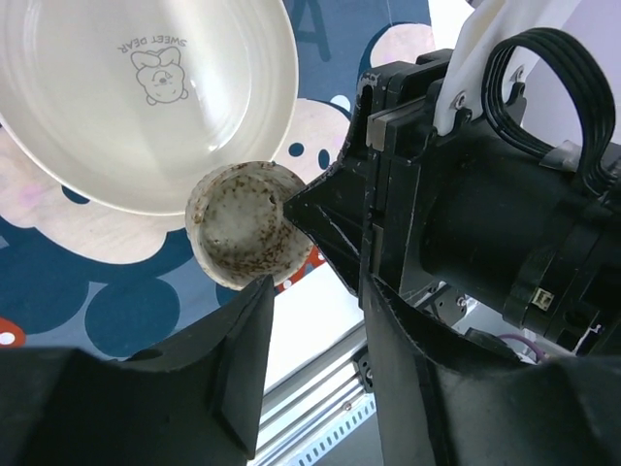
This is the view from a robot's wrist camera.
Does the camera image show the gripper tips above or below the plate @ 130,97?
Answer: The gripper tips appear below the plate @ 130,97 in the camera image.
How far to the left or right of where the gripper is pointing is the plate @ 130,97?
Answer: 131 mm left or so.
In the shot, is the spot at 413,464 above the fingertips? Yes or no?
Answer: No.
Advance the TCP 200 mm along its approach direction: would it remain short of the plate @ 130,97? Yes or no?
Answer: no
